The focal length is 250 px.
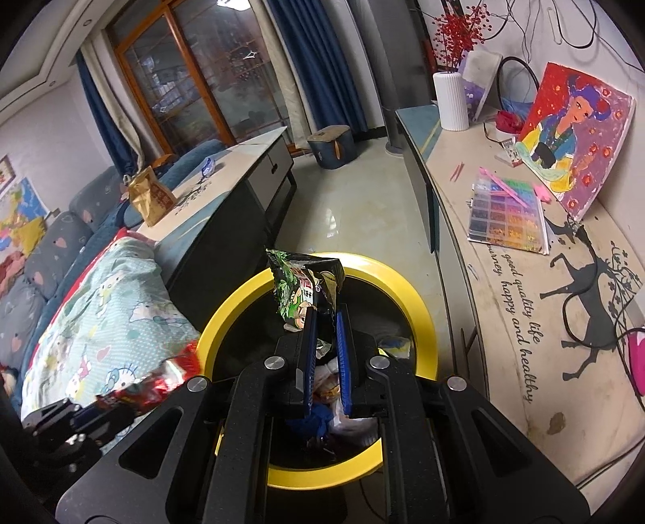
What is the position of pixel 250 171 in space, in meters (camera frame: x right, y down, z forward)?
(-0.320, -0.377, 1.029)

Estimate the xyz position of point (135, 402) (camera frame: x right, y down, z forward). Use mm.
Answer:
(-127, 99, 110)

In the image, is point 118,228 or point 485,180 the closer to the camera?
point 485,180

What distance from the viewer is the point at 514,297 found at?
250 mm

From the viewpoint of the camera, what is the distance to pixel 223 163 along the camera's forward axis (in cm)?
122.9

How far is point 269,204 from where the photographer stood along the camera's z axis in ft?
4.016

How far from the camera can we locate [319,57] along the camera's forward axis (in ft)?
4.372

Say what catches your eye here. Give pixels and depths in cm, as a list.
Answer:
- green-and-black wrapper (302,286): 13.4 cm

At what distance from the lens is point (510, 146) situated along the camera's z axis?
0.425m

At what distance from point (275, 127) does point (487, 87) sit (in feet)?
6.502

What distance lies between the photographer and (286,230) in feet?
4.304

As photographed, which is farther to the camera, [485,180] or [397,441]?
[485,180]

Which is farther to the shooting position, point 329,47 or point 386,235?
point 329,47

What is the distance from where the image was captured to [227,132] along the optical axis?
6.893ft

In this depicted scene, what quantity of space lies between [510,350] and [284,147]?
1.516 m

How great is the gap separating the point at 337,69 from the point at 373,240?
1.330m

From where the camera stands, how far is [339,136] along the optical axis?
4.984 feet

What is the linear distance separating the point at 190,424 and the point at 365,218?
1.173 m
